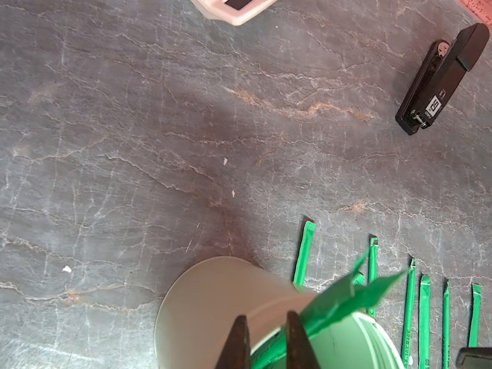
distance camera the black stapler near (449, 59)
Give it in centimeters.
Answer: about 35.3 cm
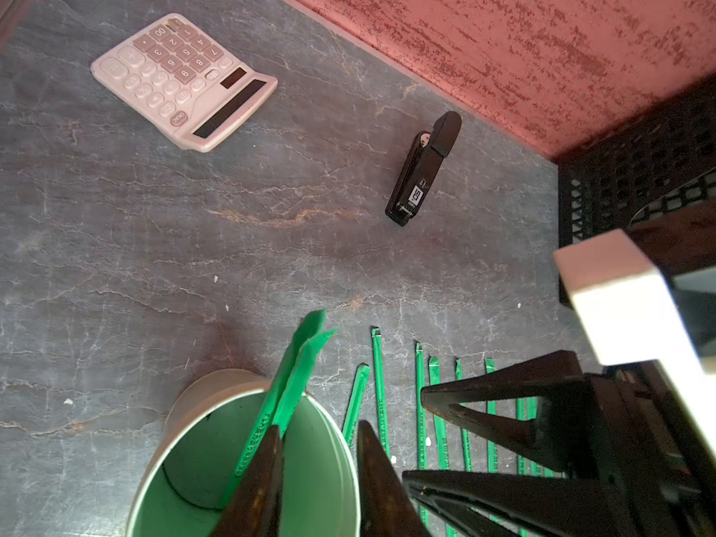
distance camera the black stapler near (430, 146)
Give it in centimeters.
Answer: about 38.1 cm
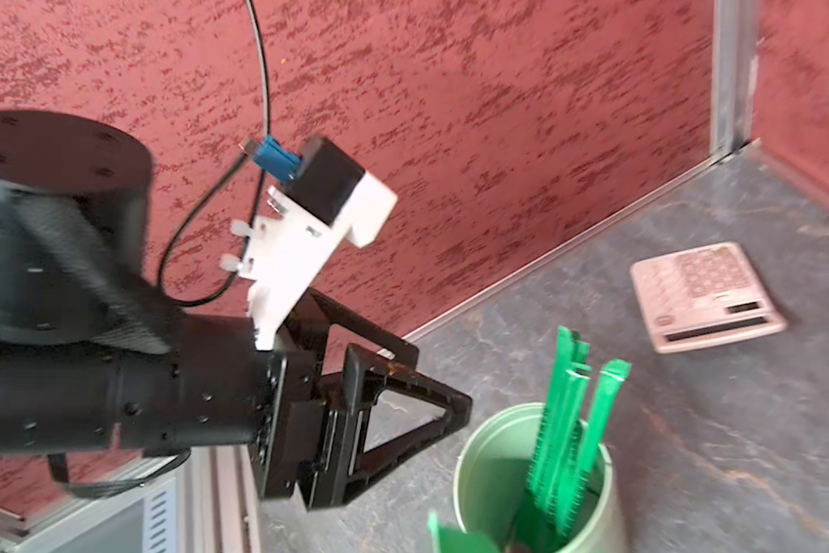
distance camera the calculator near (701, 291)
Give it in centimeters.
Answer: about 57.7 cm
